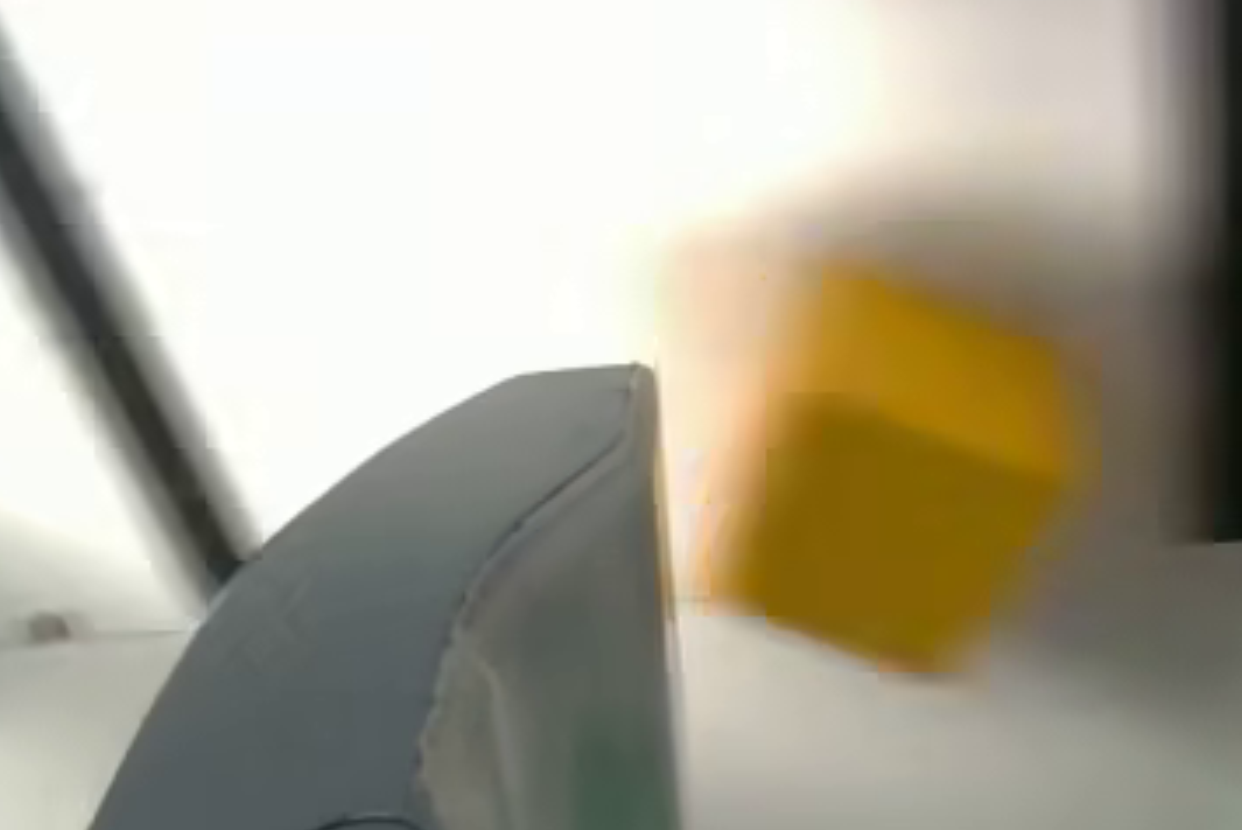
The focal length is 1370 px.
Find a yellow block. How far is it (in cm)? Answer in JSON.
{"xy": [914, 467], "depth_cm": 17.7}
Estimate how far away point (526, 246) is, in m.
0.216
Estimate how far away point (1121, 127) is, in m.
0.188
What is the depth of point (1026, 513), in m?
0.178
